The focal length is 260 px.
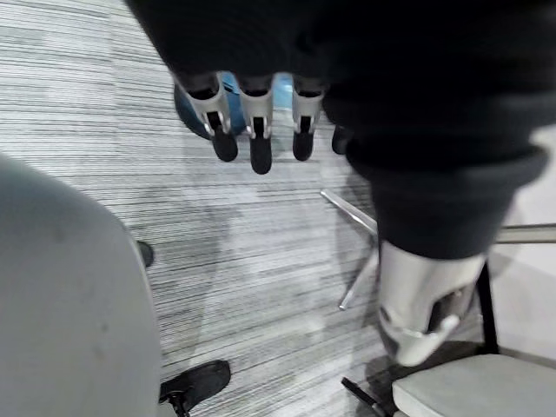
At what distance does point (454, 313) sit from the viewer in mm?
66

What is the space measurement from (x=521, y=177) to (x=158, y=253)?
1.824 ft

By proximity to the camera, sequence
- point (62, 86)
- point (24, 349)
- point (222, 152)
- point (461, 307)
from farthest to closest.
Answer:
point (62, 86) → point (222, 152) → point (24, 349) → point (461, 307)

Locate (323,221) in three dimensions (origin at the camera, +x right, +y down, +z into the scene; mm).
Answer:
(99, 16, 700)

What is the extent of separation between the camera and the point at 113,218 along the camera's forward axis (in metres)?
0.150

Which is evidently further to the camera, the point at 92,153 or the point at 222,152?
the point at 92,153

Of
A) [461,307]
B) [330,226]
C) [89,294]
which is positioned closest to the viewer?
[461,307]

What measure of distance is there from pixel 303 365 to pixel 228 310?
237 mm

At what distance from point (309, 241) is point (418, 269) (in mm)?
614

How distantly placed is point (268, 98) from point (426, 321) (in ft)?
0.385

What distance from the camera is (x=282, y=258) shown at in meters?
0.635

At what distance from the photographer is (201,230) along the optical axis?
55.3 centimetres

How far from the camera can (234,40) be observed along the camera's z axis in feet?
0.183

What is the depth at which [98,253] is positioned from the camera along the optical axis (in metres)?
0.124

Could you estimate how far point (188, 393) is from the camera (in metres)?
0.501

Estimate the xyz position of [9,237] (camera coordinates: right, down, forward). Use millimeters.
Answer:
(-99, 8, 92)

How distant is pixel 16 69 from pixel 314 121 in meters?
0.601

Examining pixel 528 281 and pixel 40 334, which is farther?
pixel 528 281

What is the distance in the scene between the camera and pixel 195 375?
0.518m

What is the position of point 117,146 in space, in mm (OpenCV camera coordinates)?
(-322, -132, 499)

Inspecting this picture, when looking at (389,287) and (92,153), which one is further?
(92,153)

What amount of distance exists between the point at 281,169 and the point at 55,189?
555mm

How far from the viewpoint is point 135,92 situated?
0.522 meters
